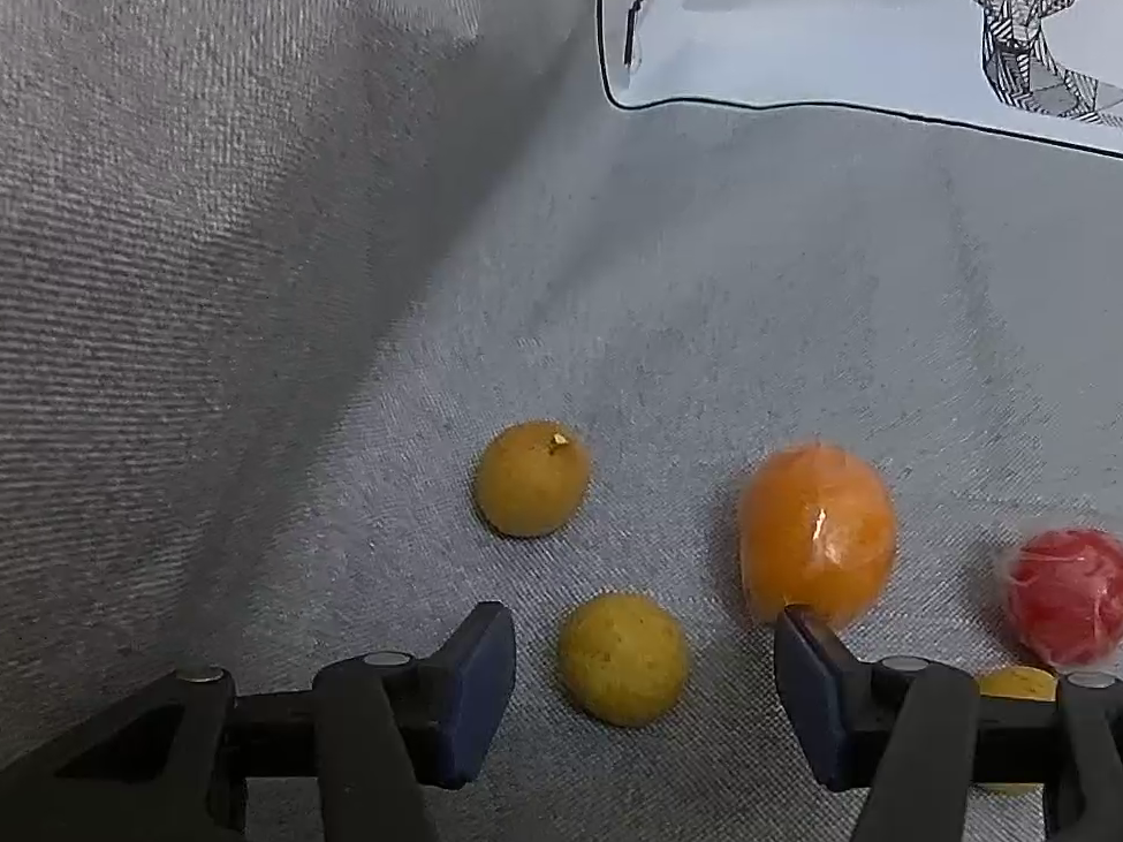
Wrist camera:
The width of the small yellow fruit @ (619, 646) is 2.6 cm.
In camera coordinates, the small yellow fruit @ (619, 646) has a depth of 16.7 cm.
From the viewpoint of this photo, the red fruit @ (1074, 584) is 17.0 cm away.
